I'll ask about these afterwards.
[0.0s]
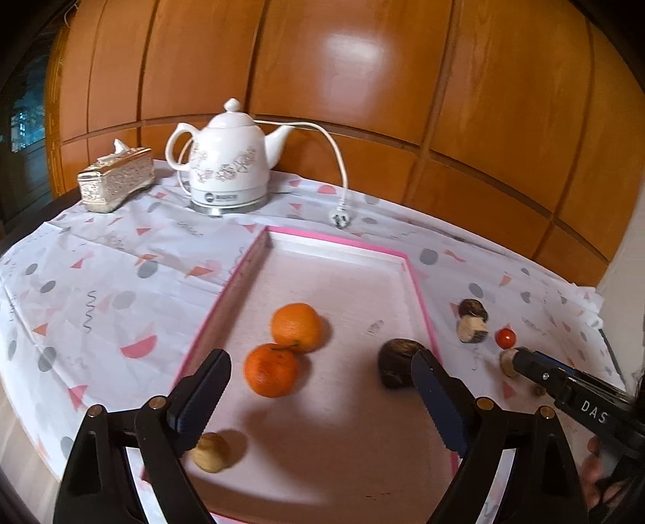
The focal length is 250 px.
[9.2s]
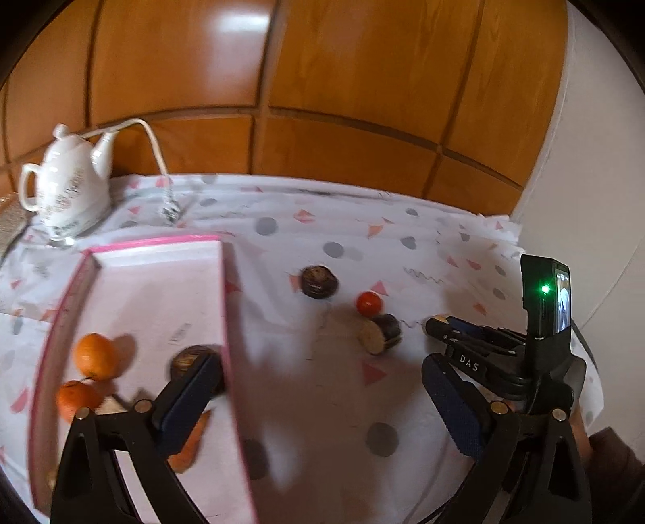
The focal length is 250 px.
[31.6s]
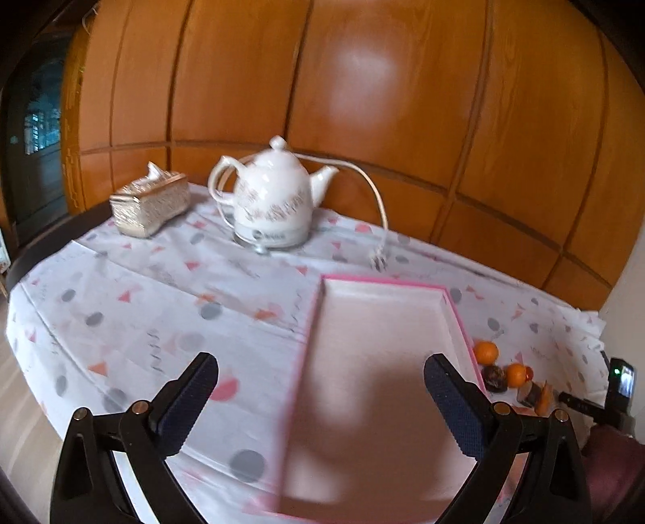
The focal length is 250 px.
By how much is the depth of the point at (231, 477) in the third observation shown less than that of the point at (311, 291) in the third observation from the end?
11.9 cm
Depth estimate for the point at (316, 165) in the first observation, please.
roughly 47.8 cm
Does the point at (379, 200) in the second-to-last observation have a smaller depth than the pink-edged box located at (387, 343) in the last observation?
no
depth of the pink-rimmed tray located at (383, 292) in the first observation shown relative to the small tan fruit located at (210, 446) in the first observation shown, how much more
roughly 17.3 cm
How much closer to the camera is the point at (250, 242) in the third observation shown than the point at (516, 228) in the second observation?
7.0 cm
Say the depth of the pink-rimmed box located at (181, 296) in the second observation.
roughly 22.4 cm
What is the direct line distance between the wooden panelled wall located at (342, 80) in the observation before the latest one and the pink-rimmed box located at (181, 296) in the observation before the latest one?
roughly 42.2 cm
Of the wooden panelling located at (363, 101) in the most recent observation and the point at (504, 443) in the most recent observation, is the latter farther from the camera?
no
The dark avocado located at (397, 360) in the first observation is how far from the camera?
roughly 18.0 cm
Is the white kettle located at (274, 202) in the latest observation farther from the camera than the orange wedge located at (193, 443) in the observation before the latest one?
yes
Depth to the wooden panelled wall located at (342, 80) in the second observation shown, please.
roughly 33.0 cm
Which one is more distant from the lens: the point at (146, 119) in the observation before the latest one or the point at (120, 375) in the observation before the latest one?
the point at (146, 119) in the observation before the latest one
